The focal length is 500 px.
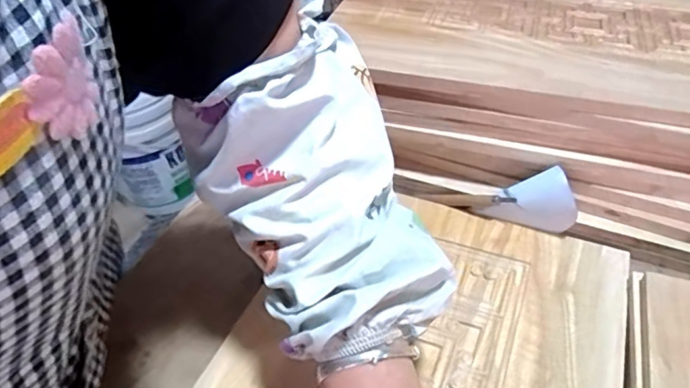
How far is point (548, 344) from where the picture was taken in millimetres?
407

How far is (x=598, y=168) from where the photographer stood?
459mm

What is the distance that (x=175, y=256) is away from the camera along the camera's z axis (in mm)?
548

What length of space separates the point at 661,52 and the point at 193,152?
459mm

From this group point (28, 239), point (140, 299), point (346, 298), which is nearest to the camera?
point (28, 239)

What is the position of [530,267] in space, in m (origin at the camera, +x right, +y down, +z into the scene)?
(0.183, 0.072, 0.467)

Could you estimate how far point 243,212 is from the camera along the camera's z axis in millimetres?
325

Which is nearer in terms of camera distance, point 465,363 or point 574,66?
point 465,363

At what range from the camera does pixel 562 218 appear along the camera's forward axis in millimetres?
465

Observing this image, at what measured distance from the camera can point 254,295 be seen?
0.499 m

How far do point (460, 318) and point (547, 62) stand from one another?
10.55 inches

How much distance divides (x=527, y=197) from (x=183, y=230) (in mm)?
360

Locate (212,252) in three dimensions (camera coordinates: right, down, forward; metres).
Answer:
(-0.129, 0.059, 0.543)

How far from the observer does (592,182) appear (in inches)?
18.39

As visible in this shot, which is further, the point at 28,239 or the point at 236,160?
the point at 236,160

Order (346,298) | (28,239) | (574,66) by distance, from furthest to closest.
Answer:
(574,66), (346,298), (28,239)

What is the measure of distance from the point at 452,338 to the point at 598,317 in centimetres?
13.4

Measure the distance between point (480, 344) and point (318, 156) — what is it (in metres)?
0.235

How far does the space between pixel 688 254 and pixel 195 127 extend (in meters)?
0.449

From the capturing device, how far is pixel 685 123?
39.8 cm

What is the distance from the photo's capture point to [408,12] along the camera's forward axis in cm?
57.0

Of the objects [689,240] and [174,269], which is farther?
[174,269]

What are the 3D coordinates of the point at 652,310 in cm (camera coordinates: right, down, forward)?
(25.7, 9.8, 38.4)
